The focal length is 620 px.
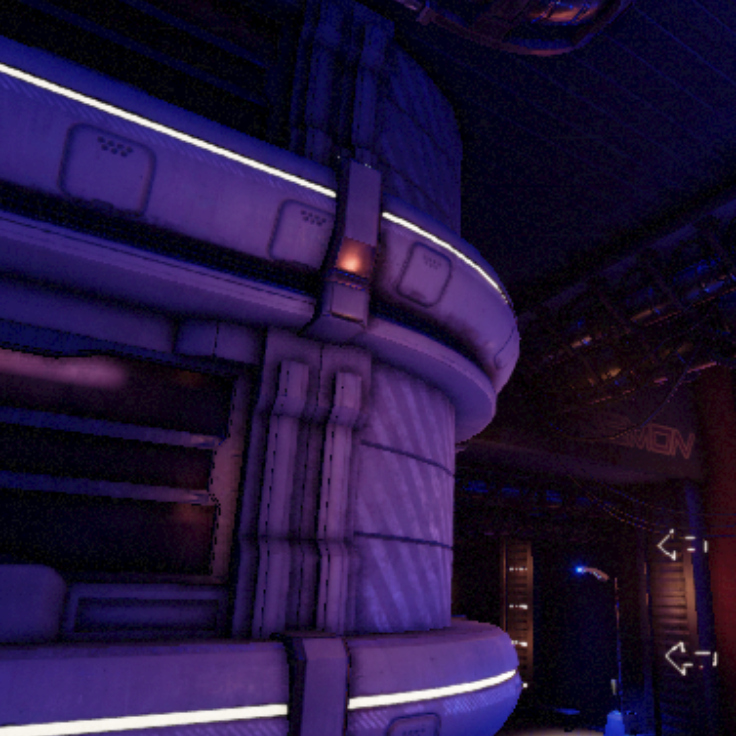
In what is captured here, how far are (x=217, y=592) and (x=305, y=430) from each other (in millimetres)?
1753

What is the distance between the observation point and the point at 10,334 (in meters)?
6.02

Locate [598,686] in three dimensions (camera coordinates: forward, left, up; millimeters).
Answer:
(23618, -9413, -13018)

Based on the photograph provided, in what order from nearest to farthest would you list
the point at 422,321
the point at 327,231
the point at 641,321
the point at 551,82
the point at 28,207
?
the point at 28,207 < the point at 327,231 < the point at 422,321 < the point at 551,82 < the point at 641,321

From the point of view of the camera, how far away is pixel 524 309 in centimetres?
1633

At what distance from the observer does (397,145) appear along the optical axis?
852cm

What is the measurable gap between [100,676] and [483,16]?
614 cm

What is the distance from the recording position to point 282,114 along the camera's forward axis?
7935mm

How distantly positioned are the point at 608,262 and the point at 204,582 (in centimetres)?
1132

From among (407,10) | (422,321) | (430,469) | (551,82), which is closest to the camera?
(422,321)

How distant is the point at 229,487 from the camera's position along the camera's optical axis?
639 cm

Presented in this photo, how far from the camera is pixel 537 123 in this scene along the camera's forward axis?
10.4 meters

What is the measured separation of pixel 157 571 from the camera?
602 cm

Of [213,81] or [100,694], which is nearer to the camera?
[100,694]

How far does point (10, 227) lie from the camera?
5458 millimetres

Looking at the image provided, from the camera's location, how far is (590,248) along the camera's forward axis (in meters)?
13.8

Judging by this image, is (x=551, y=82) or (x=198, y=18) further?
(x=551, y=82)

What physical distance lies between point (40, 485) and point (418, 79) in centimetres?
709

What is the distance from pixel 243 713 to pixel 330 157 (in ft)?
19.1

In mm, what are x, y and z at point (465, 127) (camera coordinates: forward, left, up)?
(10738, -1729, 4058)

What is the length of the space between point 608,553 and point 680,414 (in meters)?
6.92

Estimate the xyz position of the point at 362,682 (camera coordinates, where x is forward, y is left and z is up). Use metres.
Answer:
(5.25, 0.03, -2.69)

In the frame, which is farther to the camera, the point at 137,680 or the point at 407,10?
the point at 407,10
